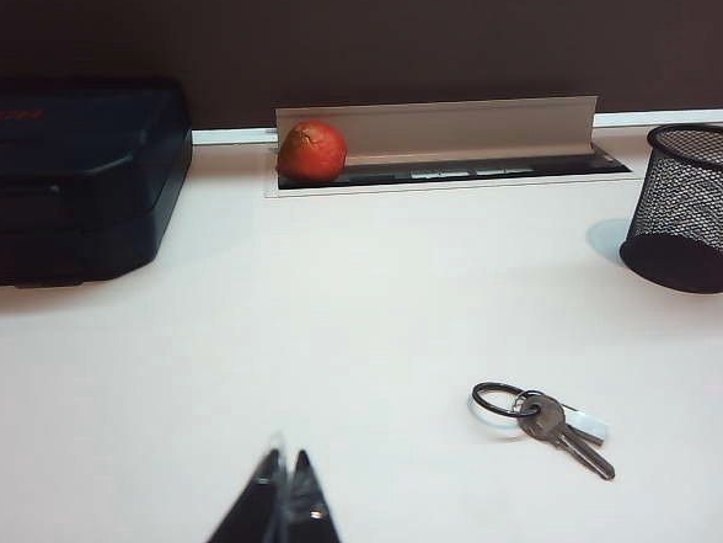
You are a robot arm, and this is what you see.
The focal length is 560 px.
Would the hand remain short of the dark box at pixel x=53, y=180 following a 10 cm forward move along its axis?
yes
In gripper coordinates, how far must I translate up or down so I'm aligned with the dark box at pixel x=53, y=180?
Go 6.5 cm down.
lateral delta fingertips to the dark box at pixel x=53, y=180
My estimate is 18.9 cm left.
